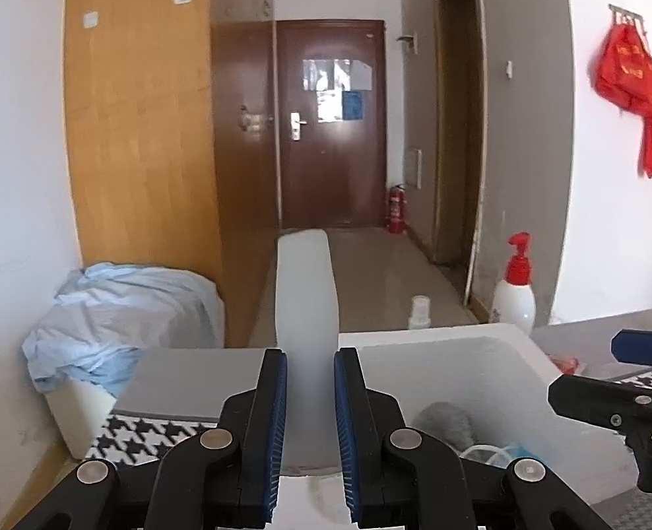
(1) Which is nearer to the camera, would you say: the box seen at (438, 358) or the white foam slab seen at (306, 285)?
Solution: white foam slab
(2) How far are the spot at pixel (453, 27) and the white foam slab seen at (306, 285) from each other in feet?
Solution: 9.3
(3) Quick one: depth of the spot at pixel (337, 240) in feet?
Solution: 11.8
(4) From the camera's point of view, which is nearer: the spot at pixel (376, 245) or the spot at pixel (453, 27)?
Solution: spot at pixel (453, 27)
